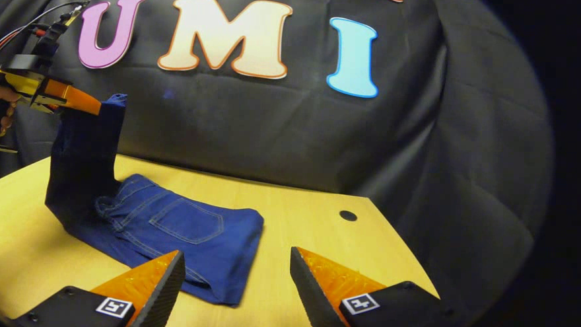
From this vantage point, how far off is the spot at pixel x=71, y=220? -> about 22.3 centimeters
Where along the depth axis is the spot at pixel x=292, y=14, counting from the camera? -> about 49.6 centimeters
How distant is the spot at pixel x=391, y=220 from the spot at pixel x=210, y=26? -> about 113.3 centimeters
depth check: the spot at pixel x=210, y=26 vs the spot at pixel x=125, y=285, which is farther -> the spot at pixel x=210, y=26
